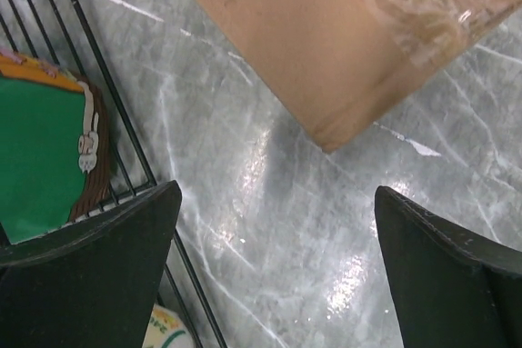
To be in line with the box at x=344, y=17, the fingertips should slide 2.9 centimetres right.
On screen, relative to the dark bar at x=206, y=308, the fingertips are higher.
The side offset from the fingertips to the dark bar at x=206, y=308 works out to 5.8 centimetres left.
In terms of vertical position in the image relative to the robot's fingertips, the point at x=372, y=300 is further down.
